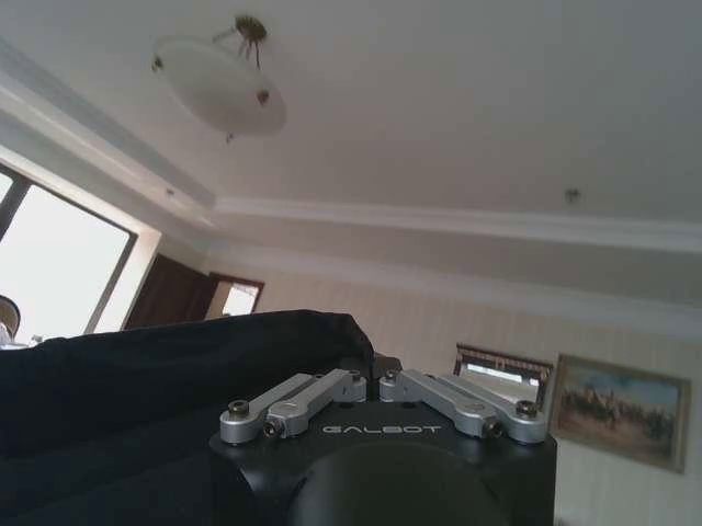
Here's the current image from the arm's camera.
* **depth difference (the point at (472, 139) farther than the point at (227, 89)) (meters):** 0.44
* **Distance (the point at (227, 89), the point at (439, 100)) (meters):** 0.96
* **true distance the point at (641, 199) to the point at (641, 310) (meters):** 1.29
